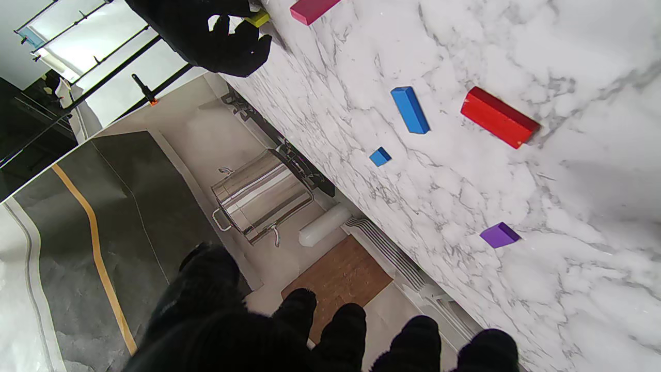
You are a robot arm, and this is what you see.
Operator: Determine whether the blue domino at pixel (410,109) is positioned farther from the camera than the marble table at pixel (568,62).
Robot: Yep
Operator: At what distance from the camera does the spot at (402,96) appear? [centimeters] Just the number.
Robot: 23.1
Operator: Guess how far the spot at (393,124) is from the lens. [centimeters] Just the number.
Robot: 28.9
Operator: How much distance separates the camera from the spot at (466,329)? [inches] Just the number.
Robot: 24.3
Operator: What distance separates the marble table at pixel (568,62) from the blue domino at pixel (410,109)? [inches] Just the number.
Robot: 4.7
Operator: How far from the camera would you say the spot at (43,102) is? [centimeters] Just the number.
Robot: 412.3
